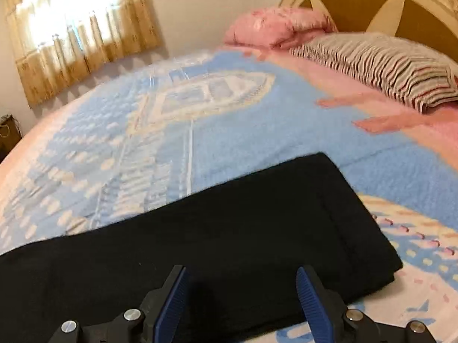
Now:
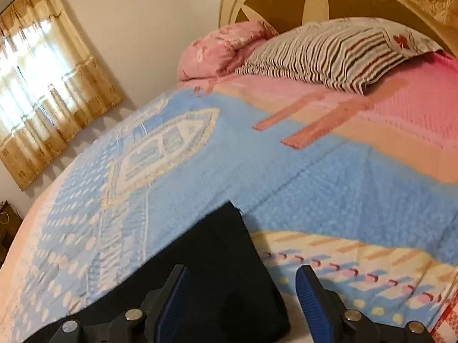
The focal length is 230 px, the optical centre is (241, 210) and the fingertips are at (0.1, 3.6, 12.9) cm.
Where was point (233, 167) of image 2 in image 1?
[301, 129]
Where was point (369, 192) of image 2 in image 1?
[440, 187]
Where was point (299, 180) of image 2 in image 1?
[377, 158]
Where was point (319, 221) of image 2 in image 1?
[402, 196]
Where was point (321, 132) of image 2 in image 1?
[391, 127]
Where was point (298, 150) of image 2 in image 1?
[371, 134]
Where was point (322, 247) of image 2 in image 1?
[408, 218]
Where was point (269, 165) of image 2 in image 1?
[343, 137]
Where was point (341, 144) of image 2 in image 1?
[412, 143]
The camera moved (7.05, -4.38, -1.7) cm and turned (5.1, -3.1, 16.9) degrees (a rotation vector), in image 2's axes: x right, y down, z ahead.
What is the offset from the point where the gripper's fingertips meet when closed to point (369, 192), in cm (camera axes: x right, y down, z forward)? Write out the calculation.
In image 1: (440, 187)
Lens distortion: too large to triangulate
Depth by eye ≈ 15.0 cm
Right of the camera ≈ 9.5 cm
Down from the camera ≈ -1.3 cm
Offset = (right, down, depth) - fingertips = (9.5, -1.3, 15.0) - (0.1, 3.6, 12.9) = (9.4, -4.9, 2.1) cm
Is that point where the fingertips would close? no
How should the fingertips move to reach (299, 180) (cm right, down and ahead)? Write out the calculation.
In image 1: (377, 158)
Lens distortion: too large to triangulate
Depth by eye ≈ 20.3 cm
Right of the camera ≈ 5.3 cm
Down from the camera ≈ -2.8 cm
Offset = (right, down, depth) - fingertips = (5.3, -2.8, 20.3) - (0.1, 3.6, 12.9) = (5.2, -6.4, 7.4) cm
Is that point where the fingertips would close? no
